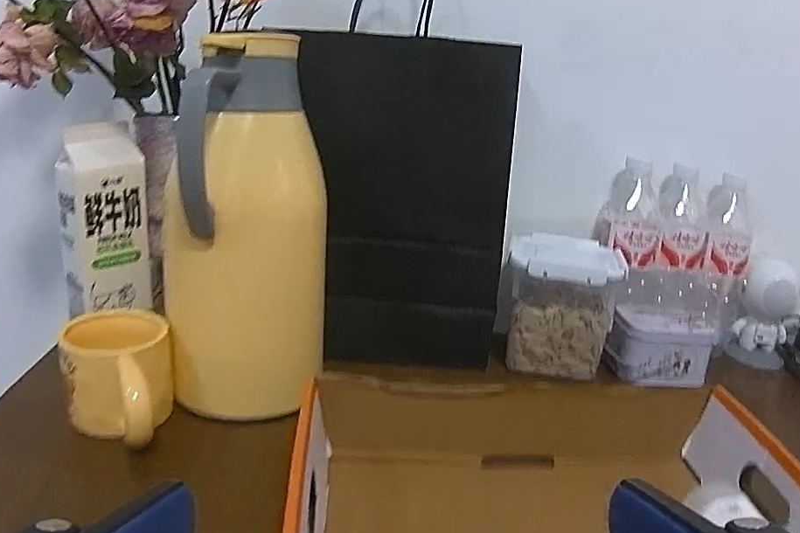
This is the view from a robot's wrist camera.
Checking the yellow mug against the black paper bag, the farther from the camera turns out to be the black paper bag.
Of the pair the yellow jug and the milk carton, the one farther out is the milk carton.
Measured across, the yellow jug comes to 13.1 centimeters.
